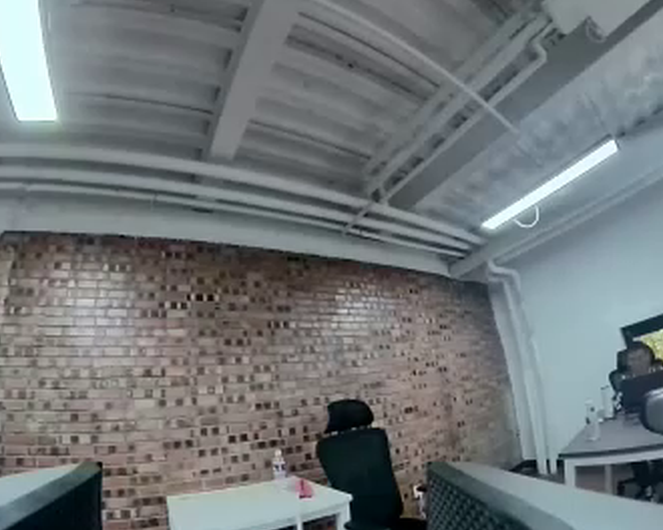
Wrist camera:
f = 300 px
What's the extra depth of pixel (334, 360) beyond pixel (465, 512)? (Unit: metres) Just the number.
2.02
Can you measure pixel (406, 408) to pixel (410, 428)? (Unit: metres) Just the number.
0.16
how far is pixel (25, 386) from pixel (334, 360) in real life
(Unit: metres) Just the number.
1.92
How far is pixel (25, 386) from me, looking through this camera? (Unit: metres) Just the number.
0.95
